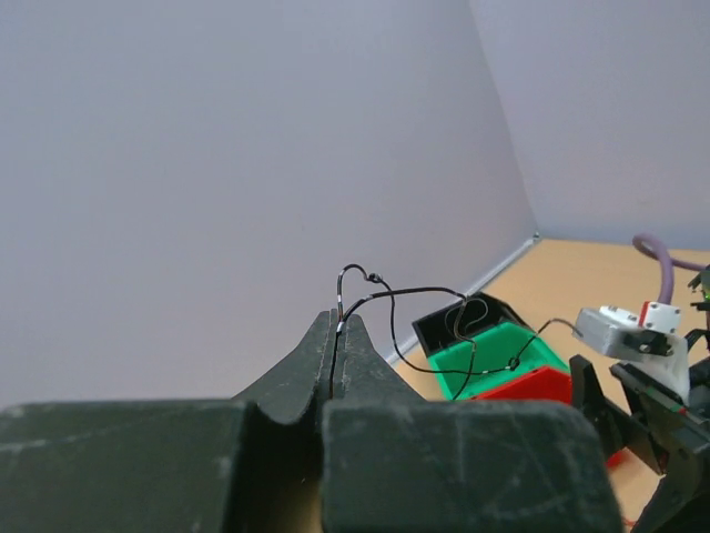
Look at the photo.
When you look at this photo, can you tell me which of the two, the surface at (169, 329) or the surface at (534, 61), is positioned farther away from the camera that took it?
Answer:
surface at (534, 61)
From where this photo was taken, how far away is the surface at (213, 458) in centimetres? Number only.
Answer:
3.2
the camera and the surface at (66, 167) more than 30 centimetres apart? Answer yes or no.
Answer:
yes
